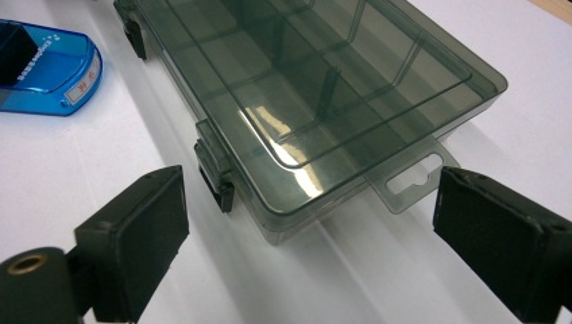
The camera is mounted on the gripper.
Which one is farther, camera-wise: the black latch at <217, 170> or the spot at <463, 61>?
The farther one is the spot at <463, 61>.
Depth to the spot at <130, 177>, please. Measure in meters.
Depth: 0.15m.
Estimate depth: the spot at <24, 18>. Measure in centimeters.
Around 20cm.
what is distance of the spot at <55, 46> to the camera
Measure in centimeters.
The depth is 17cm.
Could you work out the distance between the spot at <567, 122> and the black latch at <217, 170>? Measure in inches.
Close to 9in.
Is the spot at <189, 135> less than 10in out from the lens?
Yes
